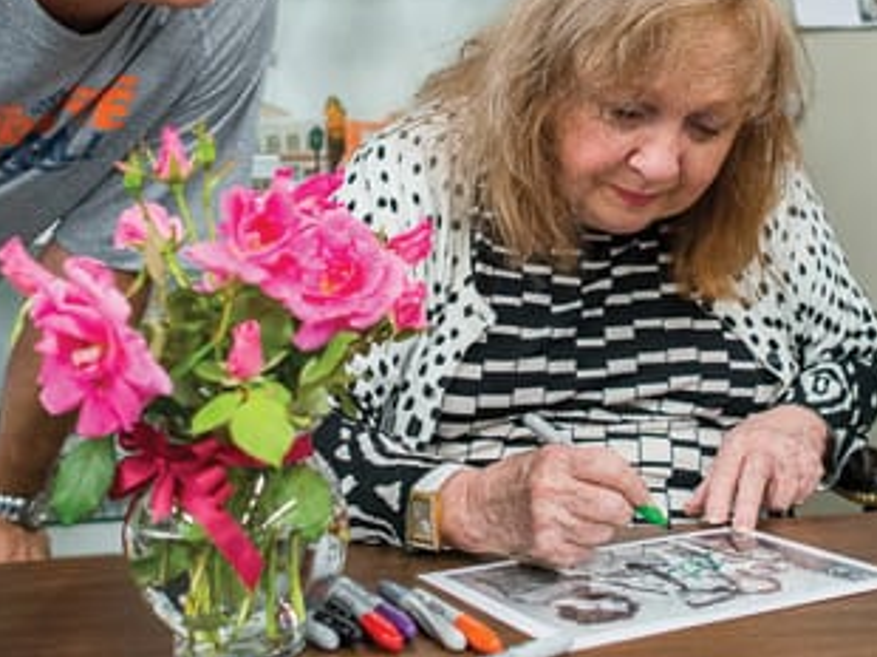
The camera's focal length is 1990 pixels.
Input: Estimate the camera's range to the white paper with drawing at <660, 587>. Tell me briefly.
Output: Depth: 1.36 m.
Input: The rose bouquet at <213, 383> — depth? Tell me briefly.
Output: 1.16 m from the camera.
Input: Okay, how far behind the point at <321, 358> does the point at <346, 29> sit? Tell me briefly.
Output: Around 1.54 m, I think.
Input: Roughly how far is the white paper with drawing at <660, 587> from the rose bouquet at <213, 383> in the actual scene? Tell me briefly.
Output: Around 0.37 m, point to point.
